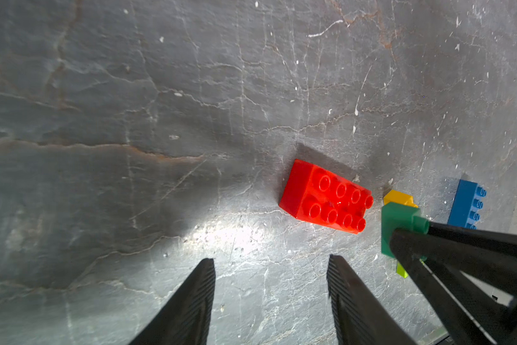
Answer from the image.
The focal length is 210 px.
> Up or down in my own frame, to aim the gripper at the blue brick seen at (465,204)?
Down.
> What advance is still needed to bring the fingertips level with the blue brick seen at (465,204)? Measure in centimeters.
16.5 centimeters.
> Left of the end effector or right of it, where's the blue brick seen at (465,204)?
Right.
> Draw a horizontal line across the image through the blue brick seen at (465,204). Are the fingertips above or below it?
Below.
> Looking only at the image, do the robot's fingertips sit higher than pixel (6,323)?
Yes.
